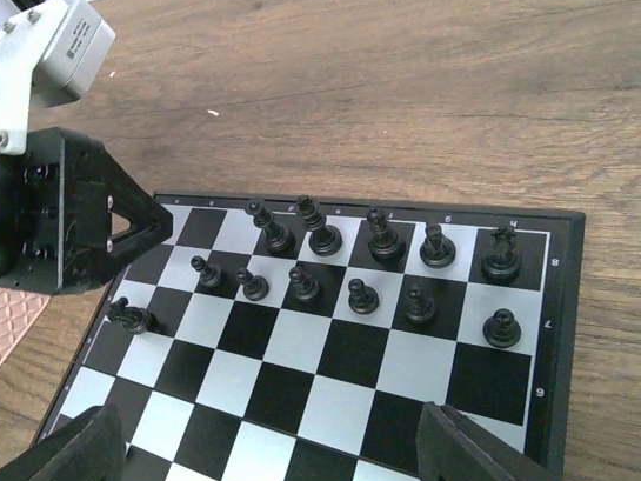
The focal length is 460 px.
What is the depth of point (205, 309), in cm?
28.5
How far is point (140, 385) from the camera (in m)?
0.277
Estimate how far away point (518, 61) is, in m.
0.300
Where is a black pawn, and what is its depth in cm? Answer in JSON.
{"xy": [326, 240], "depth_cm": 26.1}
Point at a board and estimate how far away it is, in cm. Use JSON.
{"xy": [271, 409], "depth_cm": 23.7}
